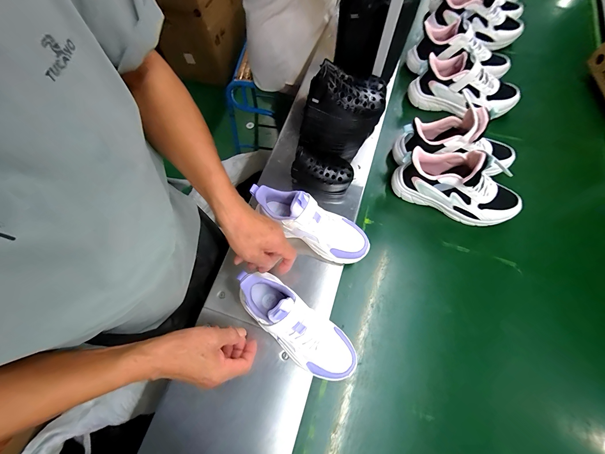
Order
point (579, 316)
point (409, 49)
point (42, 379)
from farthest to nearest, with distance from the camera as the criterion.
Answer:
point (409, 49), point (579, 316), point (42, 379)

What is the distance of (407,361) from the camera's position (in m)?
0.495

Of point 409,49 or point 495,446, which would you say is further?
point 409,49

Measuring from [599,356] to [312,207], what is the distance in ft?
2.002

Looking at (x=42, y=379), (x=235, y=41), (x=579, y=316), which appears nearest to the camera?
(x=42, y=379)

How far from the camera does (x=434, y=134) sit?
0.625 meters

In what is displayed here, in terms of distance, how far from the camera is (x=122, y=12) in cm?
22.8

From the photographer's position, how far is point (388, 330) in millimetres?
515

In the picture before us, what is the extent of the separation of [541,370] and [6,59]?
789 mm

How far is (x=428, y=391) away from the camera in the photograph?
476 mm

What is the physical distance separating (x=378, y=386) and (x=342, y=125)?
1.595 ft

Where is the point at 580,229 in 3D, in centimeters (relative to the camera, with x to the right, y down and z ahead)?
(62.5, 0.7, 59.3)

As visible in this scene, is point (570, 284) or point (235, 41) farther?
point (235, 41)

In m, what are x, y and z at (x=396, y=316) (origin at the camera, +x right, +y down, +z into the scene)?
(0.187, 0.177, 0.525)

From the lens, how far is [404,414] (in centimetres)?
46.1

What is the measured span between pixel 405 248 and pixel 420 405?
0.945 ft

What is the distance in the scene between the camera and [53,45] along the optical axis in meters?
0.175

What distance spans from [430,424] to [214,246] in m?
0.568

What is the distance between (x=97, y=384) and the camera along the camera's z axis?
0.284m

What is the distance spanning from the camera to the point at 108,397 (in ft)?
2.532

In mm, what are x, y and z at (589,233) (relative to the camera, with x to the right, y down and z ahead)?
(640, 14, 587)

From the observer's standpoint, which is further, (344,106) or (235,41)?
(235,41)

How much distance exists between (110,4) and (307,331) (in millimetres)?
431
